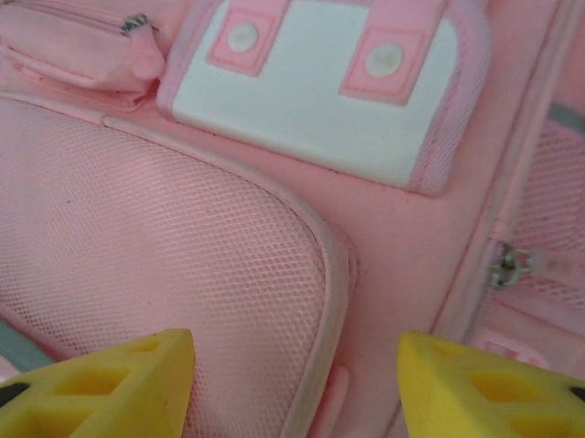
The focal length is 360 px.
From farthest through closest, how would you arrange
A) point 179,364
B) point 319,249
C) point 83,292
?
point 83,292 > point 319,249 > point 179,364

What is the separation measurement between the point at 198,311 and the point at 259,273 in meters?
0.025

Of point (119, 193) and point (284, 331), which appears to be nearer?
point (284, 331)

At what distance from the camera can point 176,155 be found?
0.133m

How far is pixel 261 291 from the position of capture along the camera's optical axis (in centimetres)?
11.1

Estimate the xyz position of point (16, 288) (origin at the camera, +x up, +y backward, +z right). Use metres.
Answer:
(-0.029, -0.148, -0.114)

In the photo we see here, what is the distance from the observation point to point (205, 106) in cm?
14.5

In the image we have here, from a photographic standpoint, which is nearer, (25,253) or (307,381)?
(307,381)

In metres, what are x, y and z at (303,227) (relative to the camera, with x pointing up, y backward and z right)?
(-0.003, -0.111, 0.004)

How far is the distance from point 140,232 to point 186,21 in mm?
96

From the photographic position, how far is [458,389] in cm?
6.4

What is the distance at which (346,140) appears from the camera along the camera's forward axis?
122 millimetres

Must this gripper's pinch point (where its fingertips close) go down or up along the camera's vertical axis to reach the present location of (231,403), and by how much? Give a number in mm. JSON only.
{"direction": "down", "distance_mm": 23}

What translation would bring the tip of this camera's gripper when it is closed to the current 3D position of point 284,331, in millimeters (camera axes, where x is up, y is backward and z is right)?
(0, -12, -3)

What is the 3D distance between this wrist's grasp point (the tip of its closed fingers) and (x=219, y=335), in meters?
0.031

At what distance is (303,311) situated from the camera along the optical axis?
0.343 feet

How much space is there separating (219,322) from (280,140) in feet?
0.220

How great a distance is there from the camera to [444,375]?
69 mm

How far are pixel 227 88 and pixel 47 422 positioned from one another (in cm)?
12.1

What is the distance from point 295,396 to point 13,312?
0.124m

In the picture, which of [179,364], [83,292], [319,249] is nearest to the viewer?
[179,364]

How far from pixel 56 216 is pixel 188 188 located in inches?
2.58

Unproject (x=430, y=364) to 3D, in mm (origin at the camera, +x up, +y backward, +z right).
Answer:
(-30, -74, 29)

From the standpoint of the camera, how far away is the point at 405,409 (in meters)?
0.088

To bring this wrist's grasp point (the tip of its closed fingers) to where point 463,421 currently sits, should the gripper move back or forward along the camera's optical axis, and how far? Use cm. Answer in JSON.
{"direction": "back", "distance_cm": 3.4}

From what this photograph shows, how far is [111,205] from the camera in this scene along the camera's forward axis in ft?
0.458
